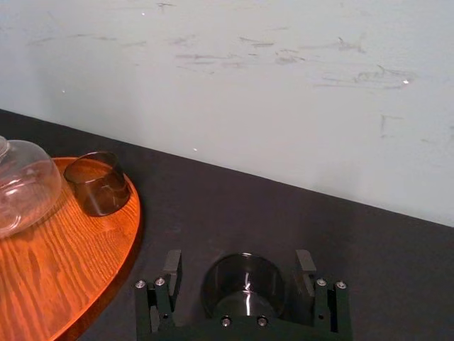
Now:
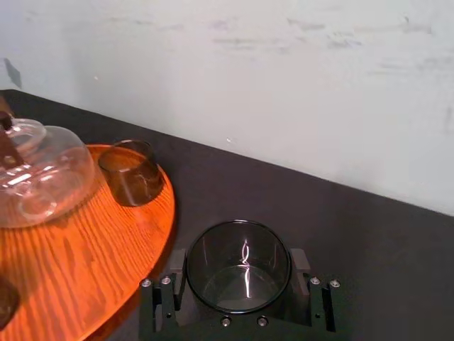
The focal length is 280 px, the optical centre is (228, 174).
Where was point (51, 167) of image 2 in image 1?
[16, 181]
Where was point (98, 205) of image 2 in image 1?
[65, 217]
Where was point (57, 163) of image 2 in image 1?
[23, 177]
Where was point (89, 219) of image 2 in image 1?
[56, 230]
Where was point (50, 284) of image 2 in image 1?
[14, 297]
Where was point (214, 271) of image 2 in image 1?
hidden
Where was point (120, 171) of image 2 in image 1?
[86, 182]
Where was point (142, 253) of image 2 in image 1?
[108, 260]
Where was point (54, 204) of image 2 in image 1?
[19, 218]
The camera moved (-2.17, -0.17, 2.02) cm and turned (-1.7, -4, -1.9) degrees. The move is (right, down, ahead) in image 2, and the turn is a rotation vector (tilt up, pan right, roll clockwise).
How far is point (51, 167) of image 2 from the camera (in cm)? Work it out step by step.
In image 1: (16, 181)
Lens distortion: small
With the camera's turn undone = (16, 181) rotated by (1.7, 4, 1.9) degrees = (45, 166)
Disparity in x = 45 - 51 = -6 px, too small to triangulate
Estimated depth: about 31.7 cm
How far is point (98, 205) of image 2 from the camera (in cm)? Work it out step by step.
In image 1: (65, 217)
Lens distortion: small
With the camera's turn undone = (65, 217) rotated by (1.7, 4, 1.9) degrees = (90, 202)
Disparity in x = 90 - 98 = -8 px, too small to triangulate
Estimated depth: about 35.7 cm
